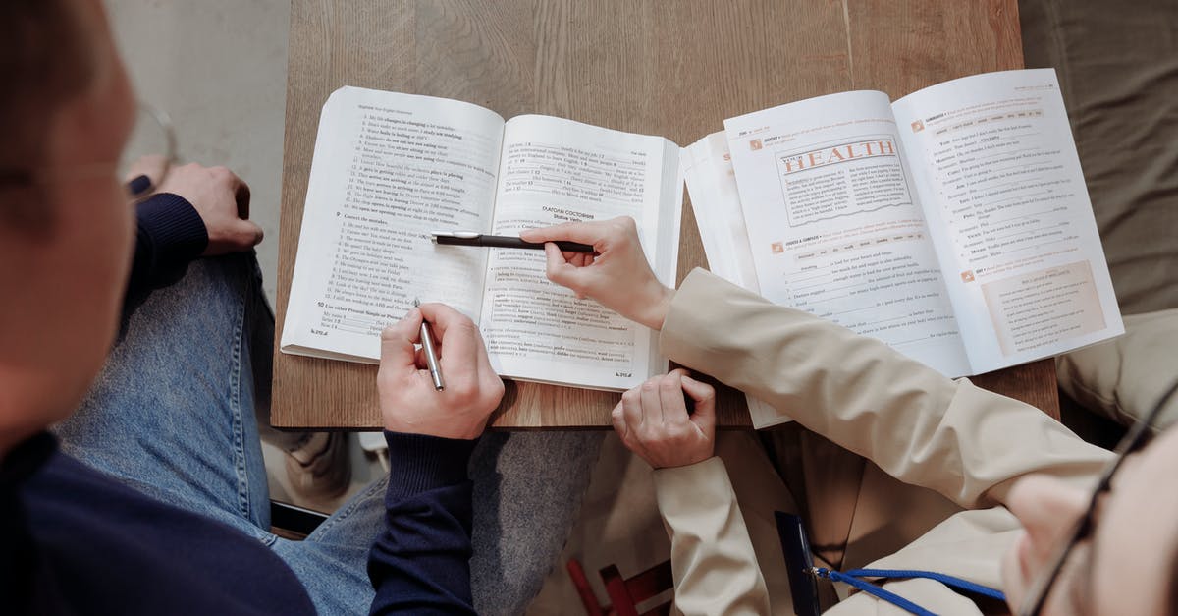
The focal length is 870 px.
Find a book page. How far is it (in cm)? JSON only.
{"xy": [1009, 215], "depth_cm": 76.5}
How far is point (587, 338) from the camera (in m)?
0.740
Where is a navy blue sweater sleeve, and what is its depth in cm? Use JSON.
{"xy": [424, 529], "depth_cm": 69.3}
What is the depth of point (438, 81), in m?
0.777
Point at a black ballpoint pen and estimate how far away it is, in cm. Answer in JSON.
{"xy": [502, 241], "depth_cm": 73.3}
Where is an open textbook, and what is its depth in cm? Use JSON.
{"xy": [913, 218], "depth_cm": 76.1}
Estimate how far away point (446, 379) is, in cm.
69.1
